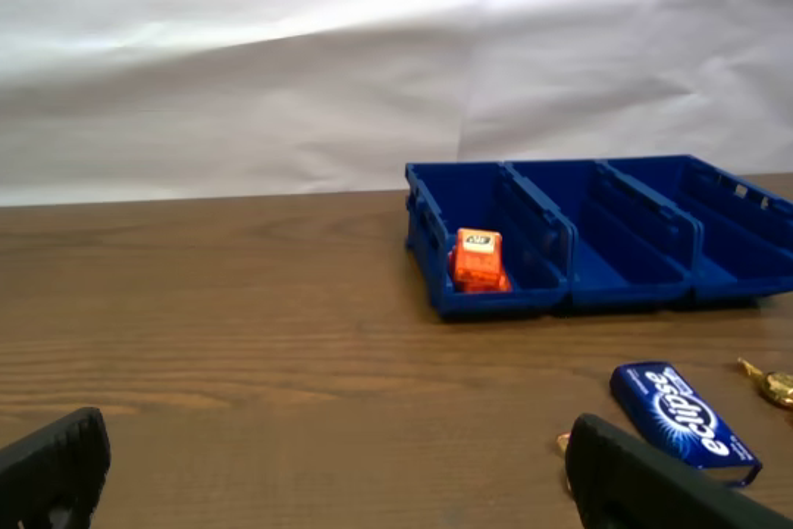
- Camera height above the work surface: 249mm
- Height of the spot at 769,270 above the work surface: 31mm
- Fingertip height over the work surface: 167mm
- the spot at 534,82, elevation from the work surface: 132mm
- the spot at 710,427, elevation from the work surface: 24mm
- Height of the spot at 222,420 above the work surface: 0mm
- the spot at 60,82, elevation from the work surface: 145mm
